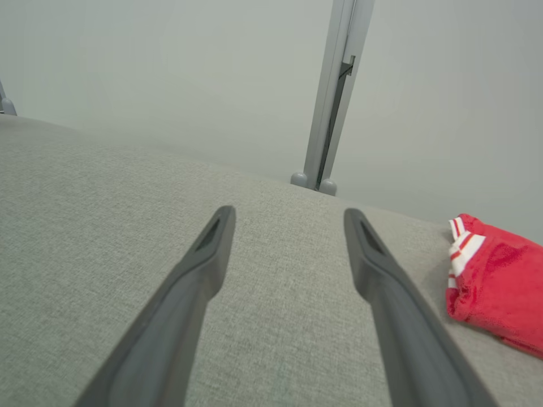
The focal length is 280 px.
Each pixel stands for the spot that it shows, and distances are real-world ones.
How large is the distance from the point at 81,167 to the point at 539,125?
2.311 ft

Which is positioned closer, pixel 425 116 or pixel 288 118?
pixel 425 116

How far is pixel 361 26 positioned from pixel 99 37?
60.2 cm

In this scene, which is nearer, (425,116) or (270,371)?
(270,371)

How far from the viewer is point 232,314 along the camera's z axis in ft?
0.602

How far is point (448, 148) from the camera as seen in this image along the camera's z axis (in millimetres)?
513

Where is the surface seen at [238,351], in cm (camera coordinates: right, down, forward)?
(-1.9, 8.7, 16.4)

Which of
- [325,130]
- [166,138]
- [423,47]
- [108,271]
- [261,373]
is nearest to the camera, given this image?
[261,373]

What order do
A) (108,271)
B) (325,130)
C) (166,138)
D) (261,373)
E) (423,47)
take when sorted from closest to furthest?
(261,373), (108,271), (423,47), (325,130), (166,138)

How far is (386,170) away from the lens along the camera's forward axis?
1.903 feet

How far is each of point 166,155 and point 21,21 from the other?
2.352 feet

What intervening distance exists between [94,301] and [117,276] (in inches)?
0.88

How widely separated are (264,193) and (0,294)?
0.233m

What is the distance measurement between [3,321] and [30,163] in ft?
0.761

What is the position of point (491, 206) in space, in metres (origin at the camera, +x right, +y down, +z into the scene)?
(0.457, 0.007, 0.535)

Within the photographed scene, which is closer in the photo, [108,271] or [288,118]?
[108,271]

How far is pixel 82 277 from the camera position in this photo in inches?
7.71

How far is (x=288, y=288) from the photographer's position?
20.7 centimetres

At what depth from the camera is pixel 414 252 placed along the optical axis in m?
0.266

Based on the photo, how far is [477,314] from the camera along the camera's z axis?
0.182m

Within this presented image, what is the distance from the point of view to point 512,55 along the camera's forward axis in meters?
0.407

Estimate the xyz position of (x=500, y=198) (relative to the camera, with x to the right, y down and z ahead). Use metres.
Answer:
(0.465, -0.010, 0.521)

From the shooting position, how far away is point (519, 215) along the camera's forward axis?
52.2cm
